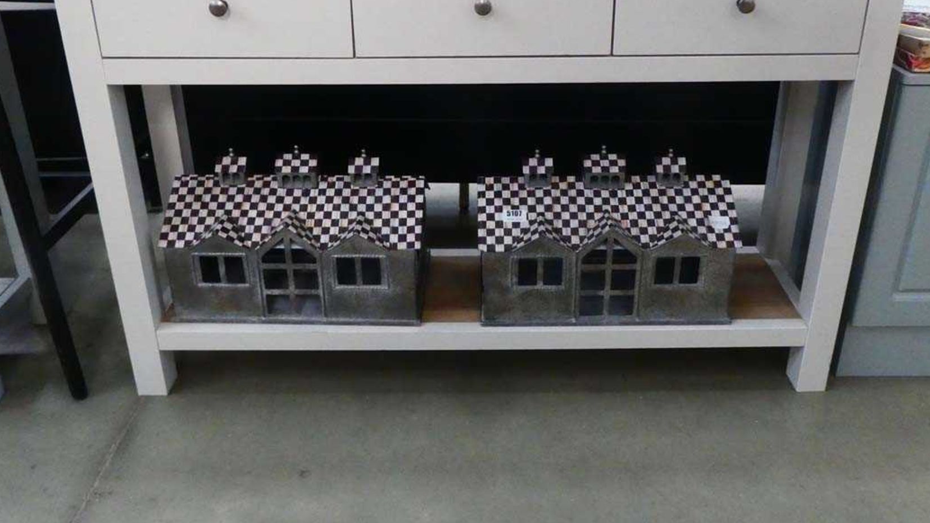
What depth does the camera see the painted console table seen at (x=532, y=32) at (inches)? 50.3 in.
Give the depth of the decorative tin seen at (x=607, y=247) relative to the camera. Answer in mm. 1420 mm.
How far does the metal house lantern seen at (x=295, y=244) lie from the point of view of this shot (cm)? 143.0 cm.
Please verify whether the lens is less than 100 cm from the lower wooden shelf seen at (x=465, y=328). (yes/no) No.
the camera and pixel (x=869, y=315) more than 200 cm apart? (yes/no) No.
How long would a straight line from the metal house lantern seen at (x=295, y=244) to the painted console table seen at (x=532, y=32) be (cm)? 46.6 cm.
